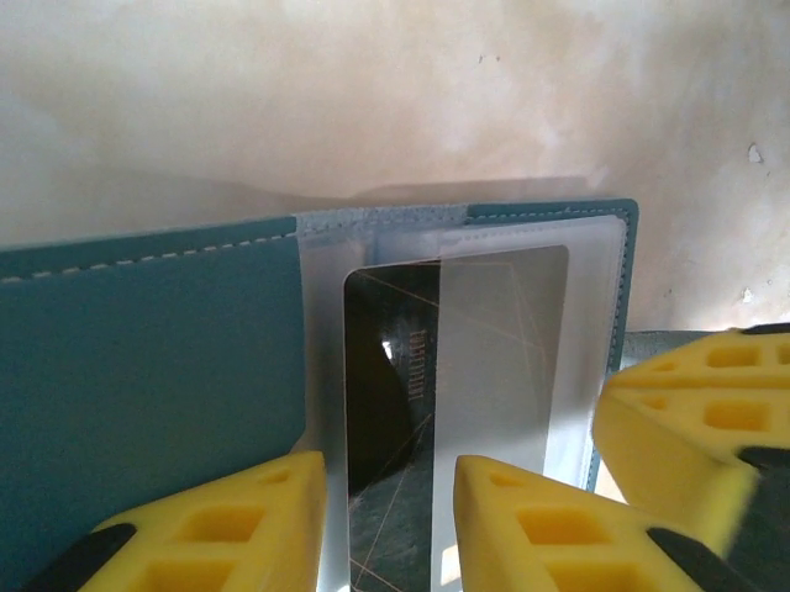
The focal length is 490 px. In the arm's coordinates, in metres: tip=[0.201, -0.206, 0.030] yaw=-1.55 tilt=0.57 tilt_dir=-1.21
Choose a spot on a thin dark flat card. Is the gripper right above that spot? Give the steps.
Thin dark flat card: pixel (390, 395)
Going straight down, the gripper lands at: (386, 472)
Error right in the image ≈ 0.000 m
Error up in the image ≈ 0.017 m
Image right, in the arm's axes = (cos(yaw), sin(yaw)) = (cos(-1.55), sin(-1.55)) = (0.021, -1.000)
Image up, in the arm's axes = (-sin(yaw), cos(yaw)) = (1.000, 0.021)
Move = error right · image right + error up · image up = 0.000 · (0.021, -1.000) + 0.017 · (1.000, 0.021) = (0.017, 0.000) m
New position = tip + move = (0.201, -0.206) + (0.017, 0.000) = (0.218, -0.206) m
Distance to move = √(0.017² + 0.000²) = 0.017 m
Lined up (within 0.02 m)? 0.017 < 0.02, so yes
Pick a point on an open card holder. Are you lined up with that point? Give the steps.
Open card holder: pixel (149, 358)
Going straight down, the gripper lands at: (386, 472)
Error right in the image ≈ -0.039 m
Error up in the image ≈ 0.033 m
Image right, in the arm's axes = (cos(yaw), sin(yaw)) = (cos(-1.55), sin(-1.55)) = (0.021, -1.000)
Image up, in the arm's axes = (-sin(yaw), cos(yaw)) = (1.000, 0.021)
Move = error right · image right + error up · image up = -0.039 · (0.021, -1.000) + 0.033 · (1.000, 0.021) = (0.032, 0.040) m
New position = tip + move = (0.201, -0.206) + (0.032, 0.040) = (0.233, -0.166) m
Distance to move = √(0.032² + 0.040²) = 0.051 m
Lined up (within 0.02 m)? 0.051 ≥ 0.02, so no
